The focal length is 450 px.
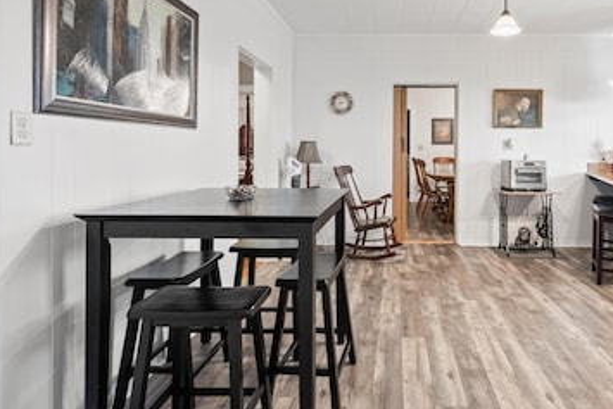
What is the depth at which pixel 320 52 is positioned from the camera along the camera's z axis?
5366 mm

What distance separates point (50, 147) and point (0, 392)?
0.80 m

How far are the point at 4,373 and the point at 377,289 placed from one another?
269 centimetres

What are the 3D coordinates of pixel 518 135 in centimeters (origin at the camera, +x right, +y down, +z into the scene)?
(257, -82, 500)

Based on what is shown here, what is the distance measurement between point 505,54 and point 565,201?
1.92m

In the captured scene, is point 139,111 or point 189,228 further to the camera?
point 139,111

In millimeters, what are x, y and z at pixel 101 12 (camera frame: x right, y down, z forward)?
(-836, -814, 1992)

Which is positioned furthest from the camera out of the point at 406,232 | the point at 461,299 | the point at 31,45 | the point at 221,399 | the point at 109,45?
the point at 406,232

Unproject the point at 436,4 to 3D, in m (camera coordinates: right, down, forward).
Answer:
(1.24, -1.92, 3.96)

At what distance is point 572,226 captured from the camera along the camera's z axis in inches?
196

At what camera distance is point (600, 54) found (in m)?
4.65

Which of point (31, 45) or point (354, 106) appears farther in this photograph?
point (354, 106)

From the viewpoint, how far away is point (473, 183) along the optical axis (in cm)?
518

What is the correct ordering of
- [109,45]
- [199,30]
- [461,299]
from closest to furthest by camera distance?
[109,45] → [199,30] → [461,299]

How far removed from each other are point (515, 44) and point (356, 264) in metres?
3.20

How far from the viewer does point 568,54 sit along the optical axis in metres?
4.73

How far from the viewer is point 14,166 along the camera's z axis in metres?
1.68

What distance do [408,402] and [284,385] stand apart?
64cm

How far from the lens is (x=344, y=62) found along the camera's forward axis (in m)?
5.33

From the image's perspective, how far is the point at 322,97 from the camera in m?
5.43

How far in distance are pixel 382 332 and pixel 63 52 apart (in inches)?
91.0

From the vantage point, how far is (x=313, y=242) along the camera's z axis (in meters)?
1.73

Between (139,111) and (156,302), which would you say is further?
(139,111)
